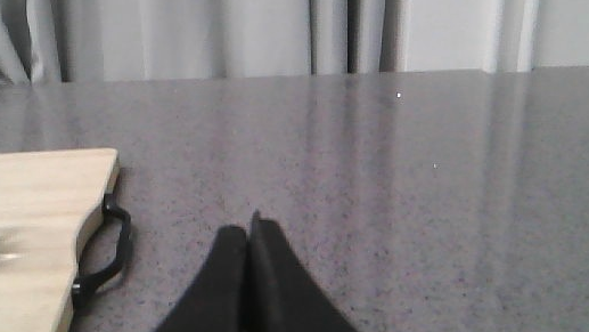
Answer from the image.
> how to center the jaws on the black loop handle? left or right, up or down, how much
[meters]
0.085 m left, 0.113 m down
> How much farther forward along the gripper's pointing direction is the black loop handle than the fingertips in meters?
0.142 m
